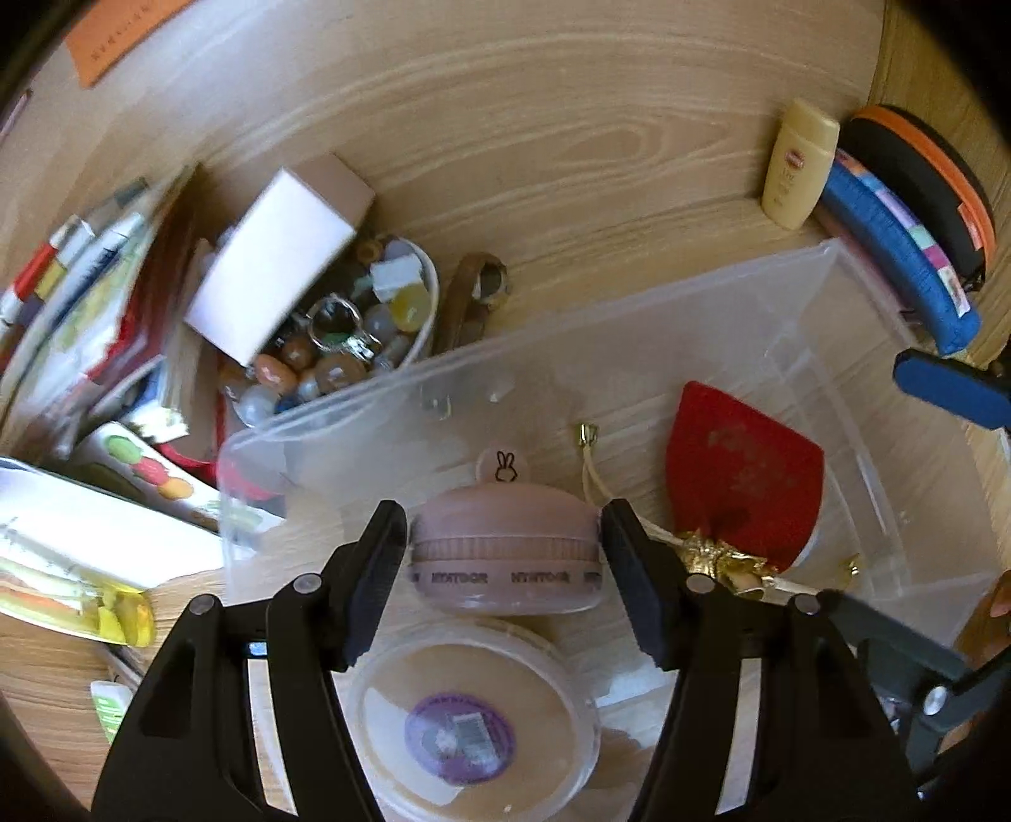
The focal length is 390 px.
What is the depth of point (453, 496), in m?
0.102
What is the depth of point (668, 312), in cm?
11.5
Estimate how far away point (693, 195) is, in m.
0.225
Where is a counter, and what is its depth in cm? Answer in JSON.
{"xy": [537, 145], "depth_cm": 16.8}
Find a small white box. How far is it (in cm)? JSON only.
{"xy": [278, 272], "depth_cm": 10.6}
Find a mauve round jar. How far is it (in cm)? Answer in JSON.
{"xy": [505, 563], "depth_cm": 8.9}
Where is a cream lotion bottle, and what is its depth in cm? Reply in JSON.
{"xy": [798, 165], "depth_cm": 16.9}
